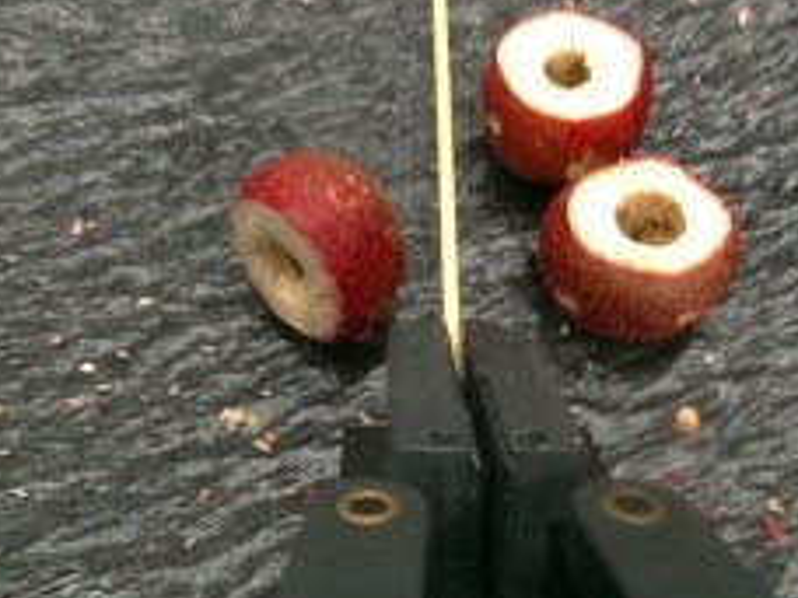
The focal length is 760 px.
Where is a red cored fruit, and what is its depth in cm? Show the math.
Pixel: (320, 236)
Edges: (280, 160), (368, 335)
Size in pixels = √((368 − 280)² + (335 − 160)²) = 196 px
Actual size ≈ 3.0 cm
Distance = focal length × actual size / size in pixels = 760 × 3.0 / 196 = 11.6 cm
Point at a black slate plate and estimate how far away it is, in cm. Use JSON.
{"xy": [50, 491], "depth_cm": 11.4}
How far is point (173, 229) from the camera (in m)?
0.14
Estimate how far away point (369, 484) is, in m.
0.07
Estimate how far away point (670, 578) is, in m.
0.06
